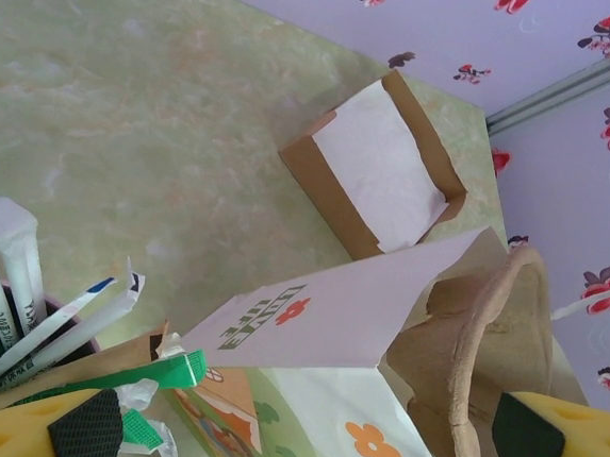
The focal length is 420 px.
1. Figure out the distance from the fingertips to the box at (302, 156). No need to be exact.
around 39 cm
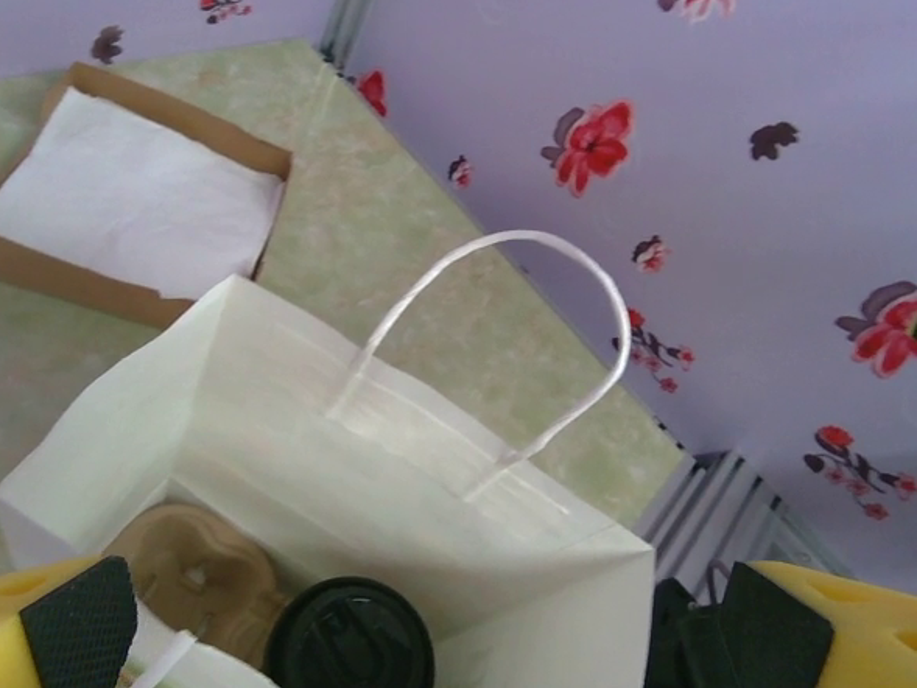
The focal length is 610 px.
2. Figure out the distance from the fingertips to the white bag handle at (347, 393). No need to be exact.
around 17 cm
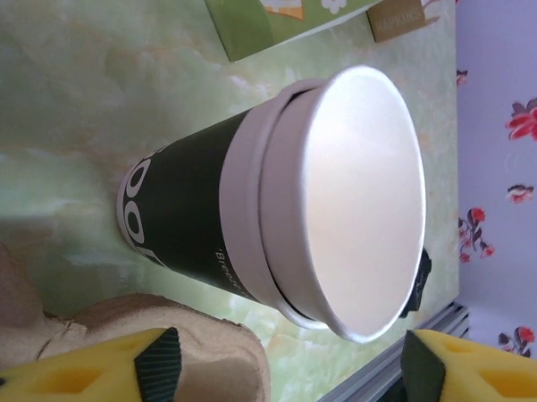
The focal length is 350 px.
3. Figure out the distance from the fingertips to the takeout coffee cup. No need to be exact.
around 3 cm
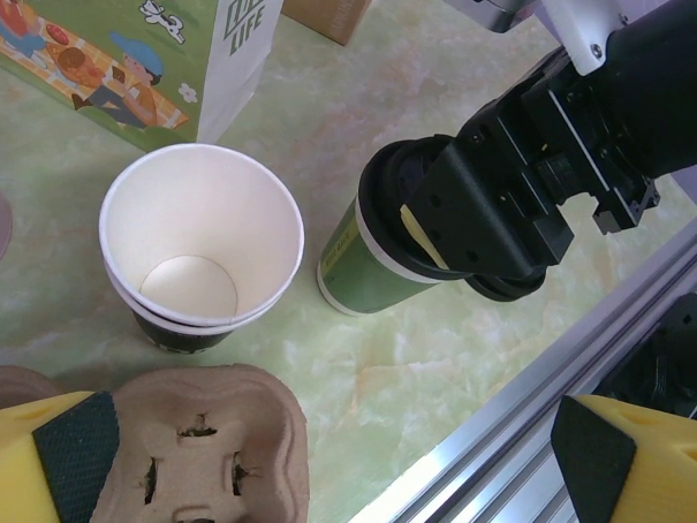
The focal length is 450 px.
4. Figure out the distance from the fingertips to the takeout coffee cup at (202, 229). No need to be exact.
around 20 cm
